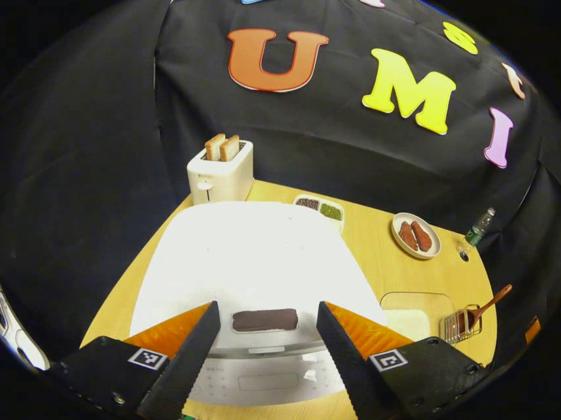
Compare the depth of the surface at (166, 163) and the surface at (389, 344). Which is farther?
the surface at (166, 163)
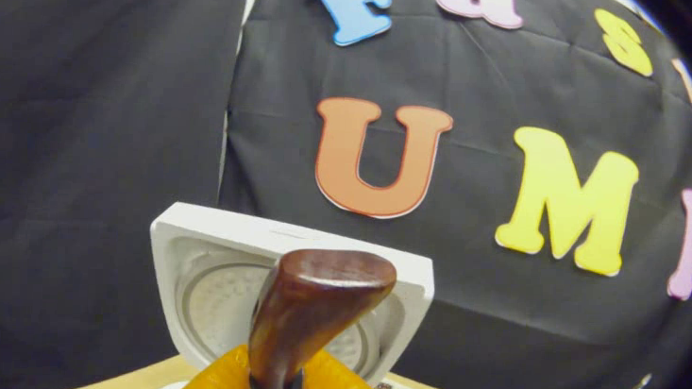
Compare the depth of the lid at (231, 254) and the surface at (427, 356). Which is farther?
the surface at (427, 356)
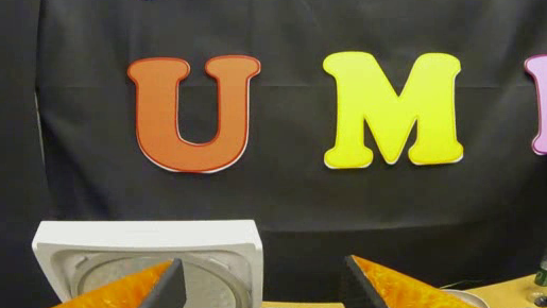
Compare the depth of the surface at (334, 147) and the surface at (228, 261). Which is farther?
the surface at (334, 147)
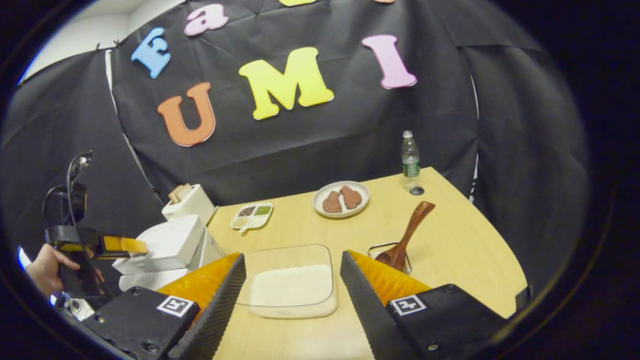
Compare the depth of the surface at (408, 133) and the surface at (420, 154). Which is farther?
the surface at (420, 154)
